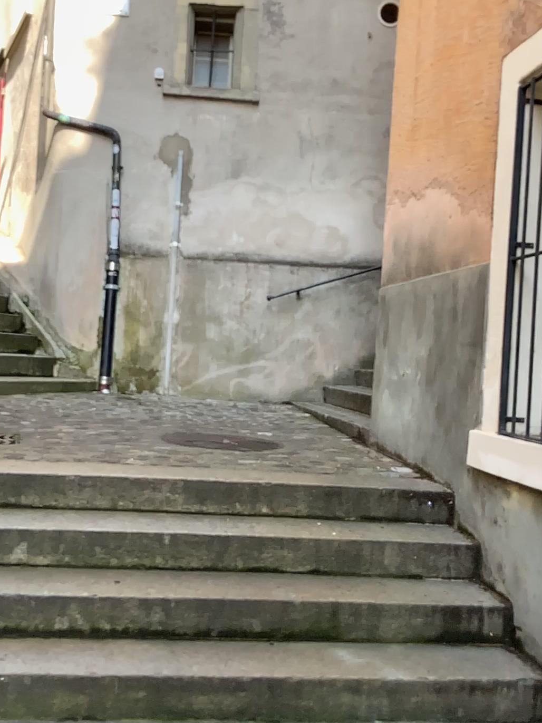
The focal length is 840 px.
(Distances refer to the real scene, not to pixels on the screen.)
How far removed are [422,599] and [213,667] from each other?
0.86 meters

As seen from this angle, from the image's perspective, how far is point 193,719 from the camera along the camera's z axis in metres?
2.63

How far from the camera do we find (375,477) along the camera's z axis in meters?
3.99

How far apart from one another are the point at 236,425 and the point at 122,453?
2.98ft

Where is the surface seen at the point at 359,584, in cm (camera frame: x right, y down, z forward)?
(34, 86, 327)

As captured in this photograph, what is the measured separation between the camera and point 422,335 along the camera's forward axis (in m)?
4.30

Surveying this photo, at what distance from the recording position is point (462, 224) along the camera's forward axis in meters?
3.87

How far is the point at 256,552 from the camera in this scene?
338 cm

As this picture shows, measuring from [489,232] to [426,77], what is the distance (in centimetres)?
137

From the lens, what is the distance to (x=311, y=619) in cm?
313

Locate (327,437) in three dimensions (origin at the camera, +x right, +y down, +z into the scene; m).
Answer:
(0.31, 0.42, 4.64)

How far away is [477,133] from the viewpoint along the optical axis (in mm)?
3741

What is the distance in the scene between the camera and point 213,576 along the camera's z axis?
3.25 m

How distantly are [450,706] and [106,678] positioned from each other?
1145 millimetres

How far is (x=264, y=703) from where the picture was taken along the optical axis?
2.74 metres

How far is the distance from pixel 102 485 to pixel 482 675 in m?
1.73

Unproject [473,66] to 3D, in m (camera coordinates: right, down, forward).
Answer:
(0.93, -1.35, 3.83)
